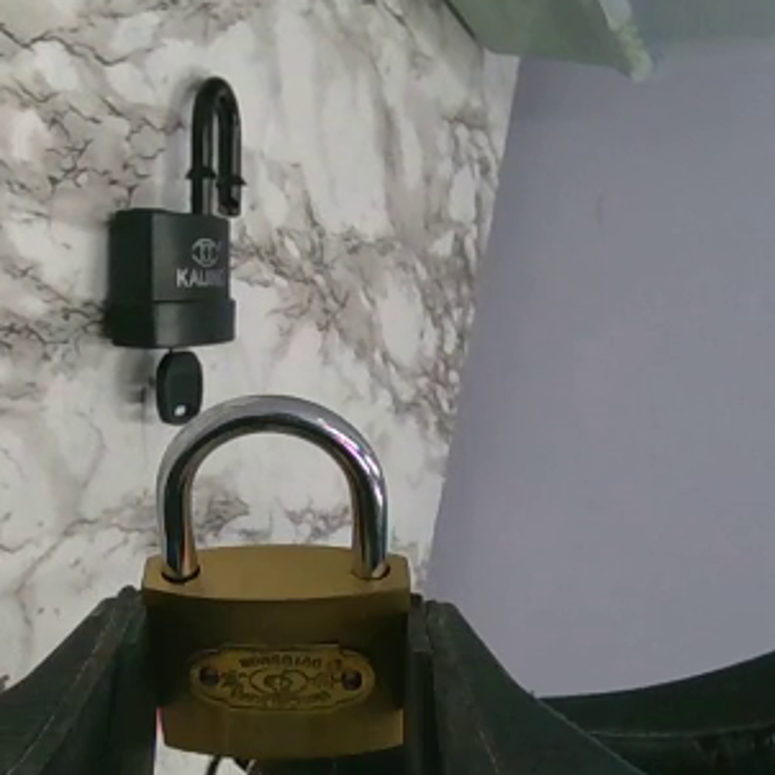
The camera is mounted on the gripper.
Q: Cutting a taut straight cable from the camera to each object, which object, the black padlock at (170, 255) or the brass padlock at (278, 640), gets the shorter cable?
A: the brass padlock
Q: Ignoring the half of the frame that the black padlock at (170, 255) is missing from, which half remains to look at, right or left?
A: left
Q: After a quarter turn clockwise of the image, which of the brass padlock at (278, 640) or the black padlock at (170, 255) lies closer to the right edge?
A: the black padlock
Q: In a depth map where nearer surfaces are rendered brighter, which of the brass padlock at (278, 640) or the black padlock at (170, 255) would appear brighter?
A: the brass padlock
